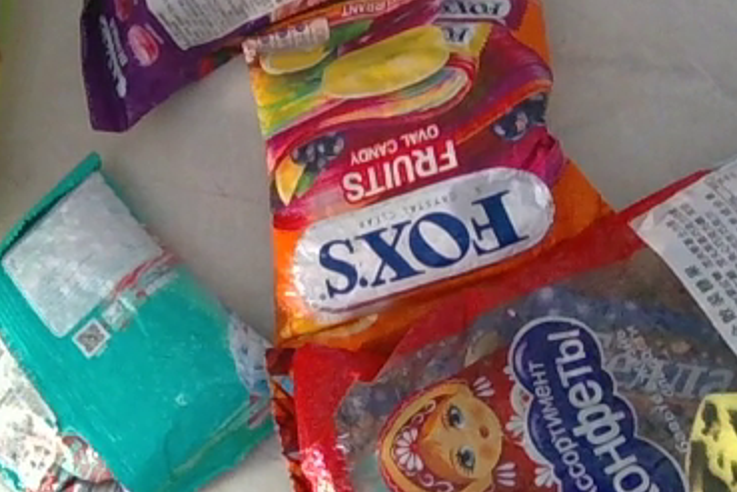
To get to the small red-yellow packet at <424, 179>, must the teal packet at <94, 375> move right or left in the picture? Right
Considering only the image's vertical axis, to reach the teal packet at <94, 375>, which way does the small red-yellow packet at <424, 179> need to move? Down
